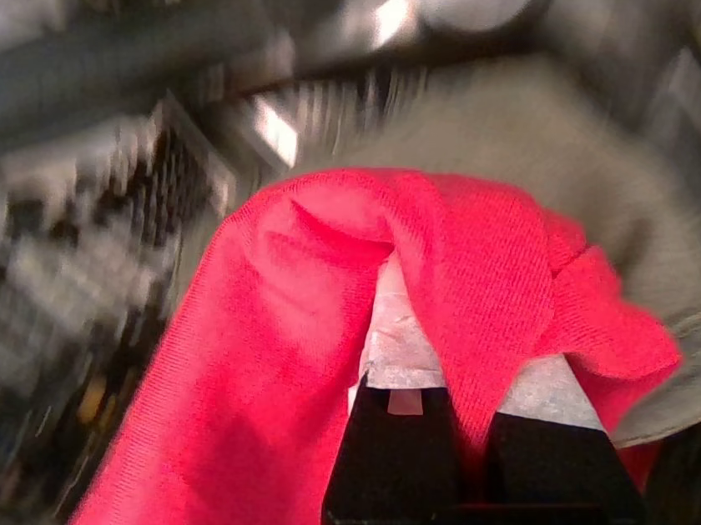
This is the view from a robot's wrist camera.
In the real scene, the spot at (102, 30) and the spot at (47, 175) are separated by 10.8 cm, point to point.
The picture puts the spot at (47, 175) at a depth of 34.7 cm.
The estimated depth of the spot at (102, 30) from the camera is 37.6 cm.
From where the picture was taken, the spot at (0, 147) is about 32.8 cm away.
Of the spot at (678, 101) and the spot at (74, 104), the one with the larger depth is the spot at (678, 101).
The spot at (12, 96) sits 33.2 cm from the camera.
Looking through the camera, the spot at (69, 156) is about 36.0 cm away.
The spot at (0, 147) lies at a distance from the spot at (678, 101) of about 49.4 cm.
